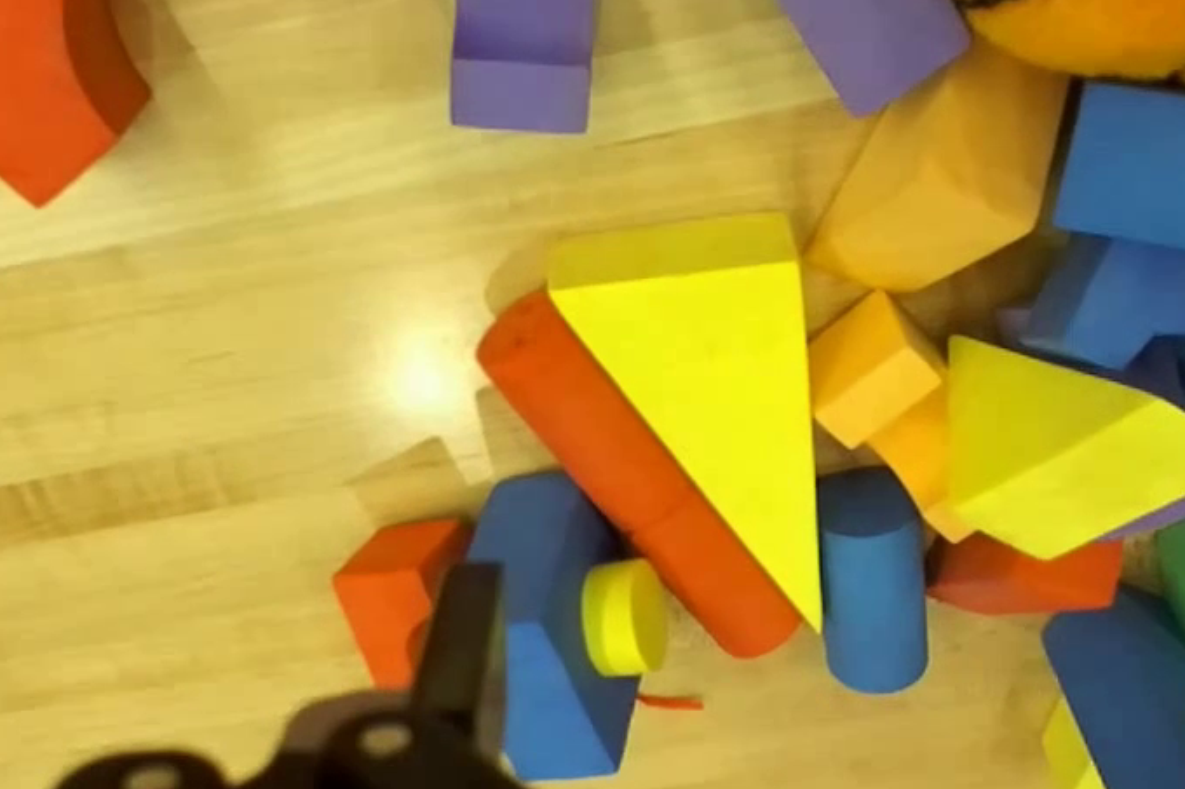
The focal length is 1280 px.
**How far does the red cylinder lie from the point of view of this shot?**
0.417 m.

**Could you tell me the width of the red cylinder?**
0.031 m.

